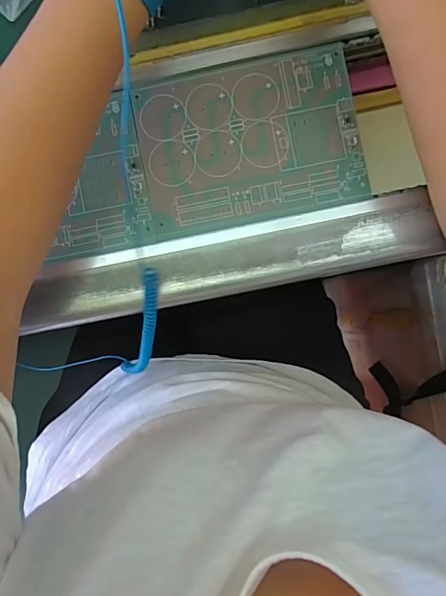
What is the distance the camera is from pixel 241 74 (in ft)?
1.122

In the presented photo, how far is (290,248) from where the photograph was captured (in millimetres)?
329

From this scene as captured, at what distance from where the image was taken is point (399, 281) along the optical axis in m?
0.681

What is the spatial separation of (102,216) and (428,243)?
0.246 metres

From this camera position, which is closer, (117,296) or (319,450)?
(319,450)

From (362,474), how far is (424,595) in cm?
8.3

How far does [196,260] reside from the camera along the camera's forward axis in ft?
1.064

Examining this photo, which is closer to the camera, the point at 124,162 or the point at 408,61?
the point at 408,61

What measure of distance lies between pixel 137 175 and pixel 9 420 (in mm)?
206

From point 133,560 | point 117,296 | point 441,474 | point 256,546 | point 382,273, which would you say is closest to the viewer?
point 133,560

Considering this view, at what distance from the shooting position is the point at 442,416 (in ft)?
2.049

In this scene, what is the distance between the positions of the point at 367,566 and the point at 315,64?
1.102 ft

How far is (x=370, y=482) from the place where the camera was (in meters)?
0.271

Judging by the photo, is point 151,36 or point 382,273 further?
point 382,273

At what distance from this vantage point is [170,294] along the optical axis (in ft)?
1.064

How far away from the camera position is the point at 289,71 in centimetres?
34.5

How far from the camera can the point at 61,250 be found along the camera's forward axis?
32.6 cm

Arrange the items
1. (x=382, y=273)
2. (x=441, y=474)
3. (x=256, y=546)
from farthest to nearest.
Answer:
(x=382, y=273), (x=441, y=474), (x=256, y=546)

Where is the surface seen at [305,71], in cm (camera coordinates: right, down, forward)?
(6.3, -17.7, 34.6)

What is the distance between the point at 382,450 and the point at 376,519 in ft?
0.144

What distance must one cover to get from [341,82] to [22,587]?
0.384m

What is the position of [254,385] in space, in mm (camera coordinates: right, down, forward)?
(27, 83, 412)

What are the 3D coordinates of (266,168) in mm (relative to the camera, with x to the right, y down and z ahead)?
(32, -101, 341)
